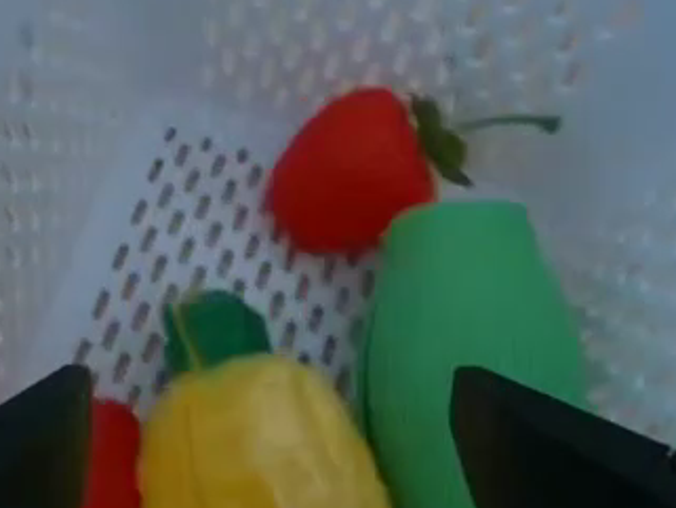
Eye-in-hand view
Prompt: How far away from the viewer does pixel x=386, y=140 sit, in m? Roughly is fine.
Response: 0.18

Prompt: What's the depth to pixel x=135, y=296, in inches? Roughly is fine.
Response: 7

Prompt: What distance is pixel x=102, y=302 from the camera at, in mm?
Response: 181

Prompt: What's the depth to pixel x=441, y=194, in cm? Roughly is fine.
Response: 22

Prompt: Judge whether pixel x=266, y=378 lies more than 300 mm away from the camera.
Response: No.

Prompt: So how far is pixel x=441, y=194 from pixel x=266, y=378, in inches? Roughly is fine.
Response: 4

